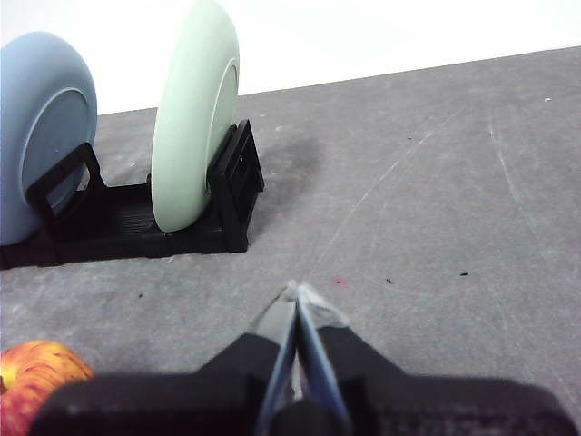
Taking the green plate at (x=194, y=118) as reference, the apple at (x=35, y=381) appears on the left side in the photo.
Vertical direction in the photo, the rack at (x=135, y=222) to the green plate at (x=194, y=118): up.
Toward the apple at (x=35, y=381), the green plate at (x=194, y=118) must move in the image in this vertical direction: down.
The correct sideways move for the gripper to avoid the rack at (x=135, y=222) is to the right.
